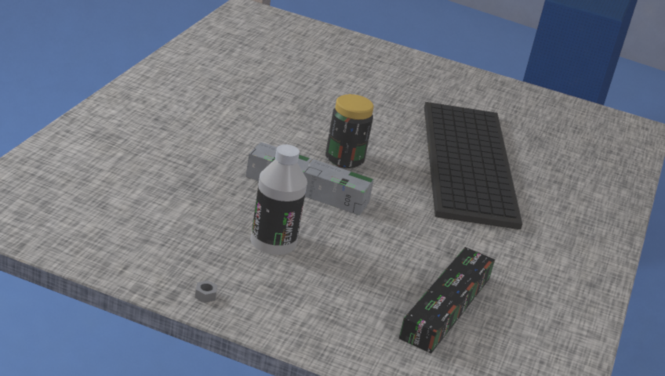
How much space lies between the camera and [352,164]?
1693 mm

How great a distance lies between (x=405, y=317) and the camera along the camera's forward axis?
1.34 metres

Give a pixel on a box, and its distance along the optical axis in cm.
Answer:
[320, 180], 158.7 cm

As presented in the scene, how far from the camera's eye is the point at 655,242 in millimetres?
3315

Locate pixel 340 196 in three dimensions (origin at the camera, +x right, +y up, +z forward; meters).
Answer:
(0.012, -0.012, 1.587)

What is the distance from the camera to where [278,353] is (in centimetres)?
130.1

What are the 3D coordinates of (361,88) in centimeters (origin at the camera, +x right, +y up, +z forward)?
(5.2, 17.7, 195.0)

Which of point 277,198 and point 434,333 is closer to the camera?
point 434,333

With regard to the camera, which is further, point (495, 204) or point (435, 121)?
point (435, 121)

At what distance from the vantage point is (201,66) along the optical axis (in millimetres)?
1924

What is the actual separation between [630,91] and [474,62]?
61.7cm

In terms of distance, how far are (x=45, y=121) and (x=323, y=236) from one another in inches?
80.50

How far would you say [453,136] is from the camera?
71.33 inches

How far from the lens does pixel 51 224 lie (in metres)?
1.45

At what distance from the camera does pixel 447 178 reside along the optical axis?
66.53 inches

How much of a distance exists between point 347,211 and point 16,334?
1225 mm

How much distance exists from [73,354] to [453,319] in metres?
1.34

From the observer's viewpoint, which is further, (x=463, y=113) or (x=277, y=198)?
(x=463, y=113)
